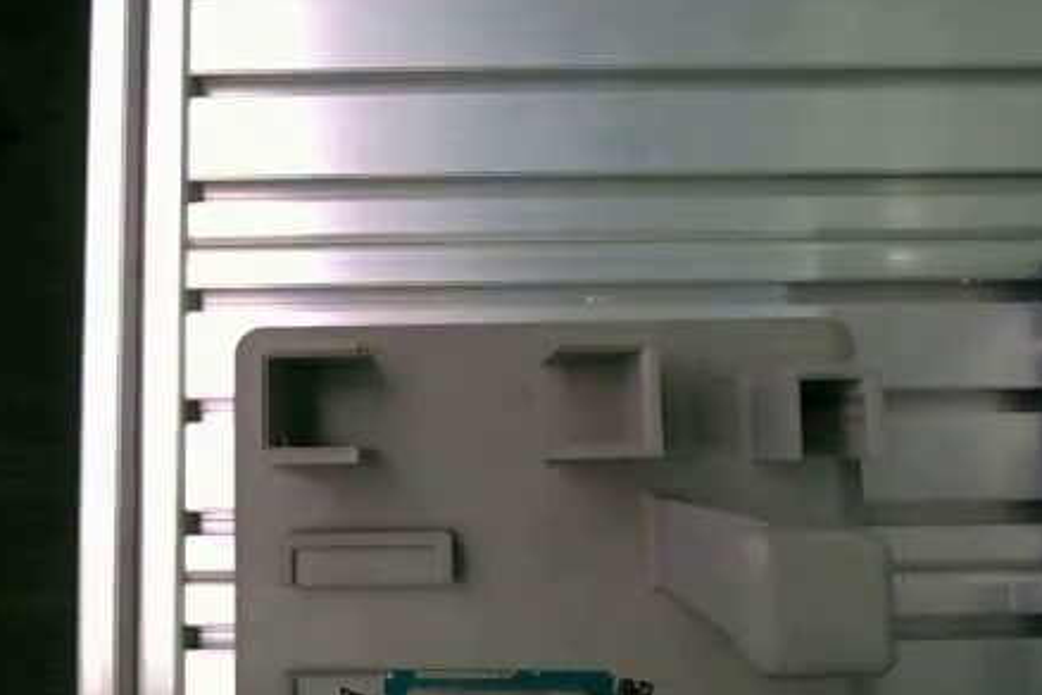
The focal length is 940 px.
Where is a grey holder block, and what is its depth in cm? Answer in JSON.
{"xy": [802, 598], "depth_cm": 18.6}
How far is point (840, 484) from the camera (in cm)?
32.8
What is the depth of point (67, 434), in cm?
117.7
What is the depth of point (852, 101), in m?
0.345
